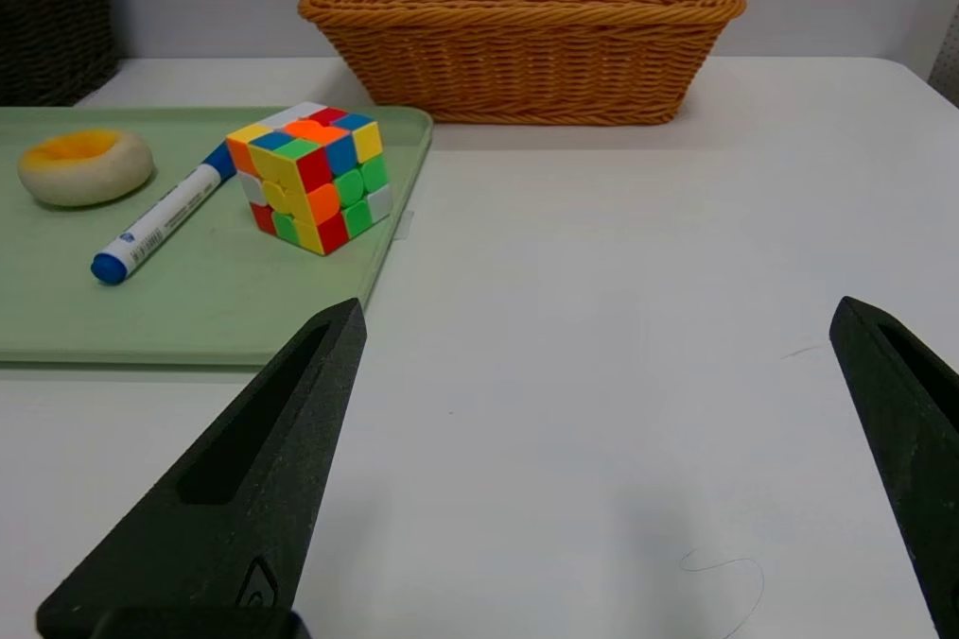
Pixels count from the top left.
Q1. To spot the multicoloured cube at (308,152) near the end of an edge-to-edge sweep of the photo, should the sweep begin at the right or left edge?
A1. Right.

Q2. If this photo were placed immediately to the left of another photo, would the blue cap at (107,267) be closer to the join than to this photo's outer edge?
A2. No.

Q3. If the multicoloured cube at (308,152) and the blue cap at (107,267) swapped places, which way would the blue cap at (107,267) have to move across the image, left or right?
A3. Right.

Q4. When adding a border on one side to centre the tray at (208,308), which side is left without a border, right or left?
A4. Right.

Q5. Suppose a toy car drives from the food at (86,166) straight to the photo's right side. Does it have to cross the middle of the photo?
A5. Yes.

